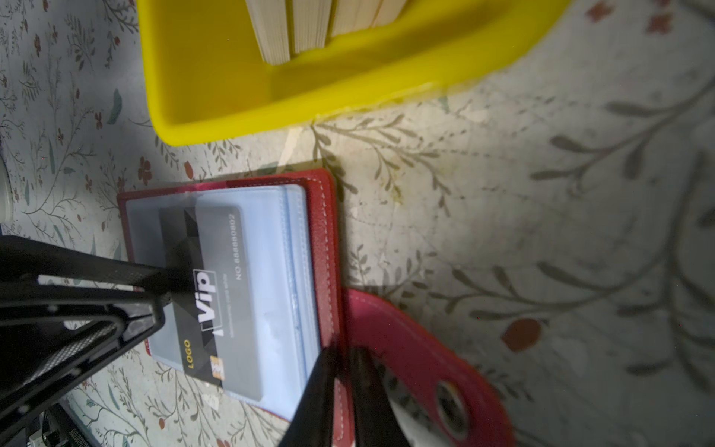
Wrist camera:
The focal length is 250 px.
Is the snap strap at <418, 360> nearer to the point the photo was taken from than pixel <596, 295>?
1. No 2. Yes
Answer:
1
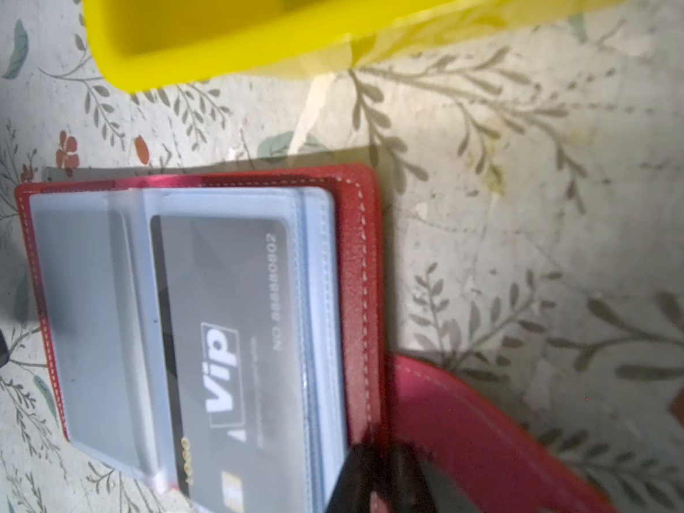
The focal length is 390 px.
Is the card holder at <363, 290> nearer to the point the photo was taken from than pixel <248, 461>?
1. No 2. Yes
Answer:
2
